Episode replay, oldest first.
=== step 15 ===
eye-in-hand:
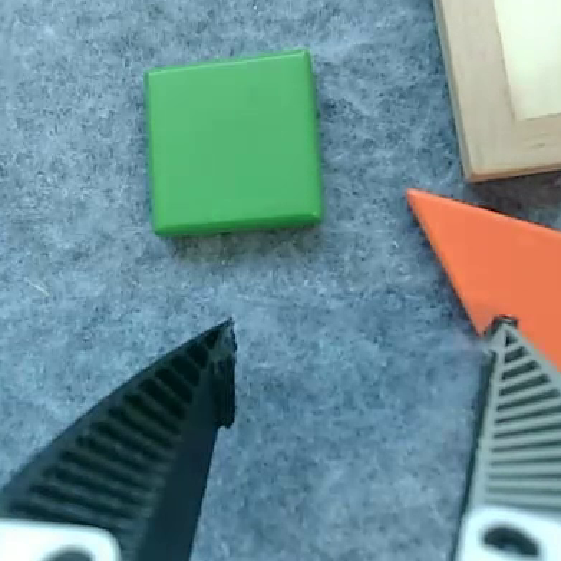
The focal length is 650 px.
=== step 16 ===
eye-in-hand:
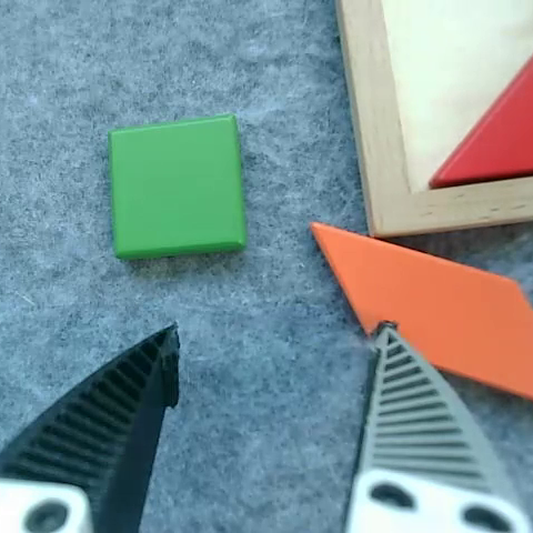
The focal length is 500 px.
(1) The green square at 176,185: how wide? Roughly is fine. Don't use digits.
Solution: three centimetres
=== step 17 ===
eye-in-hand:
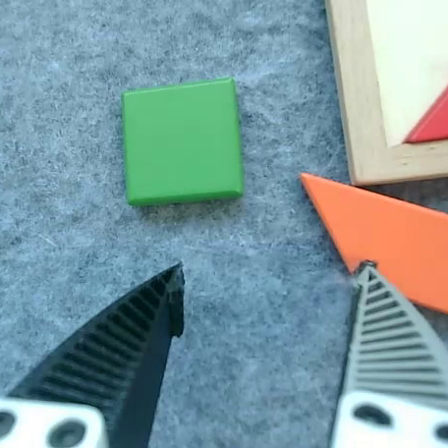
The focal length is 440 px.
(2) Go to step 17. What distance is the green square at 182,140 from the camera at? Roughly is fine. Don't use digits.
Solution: thirteen centimetres
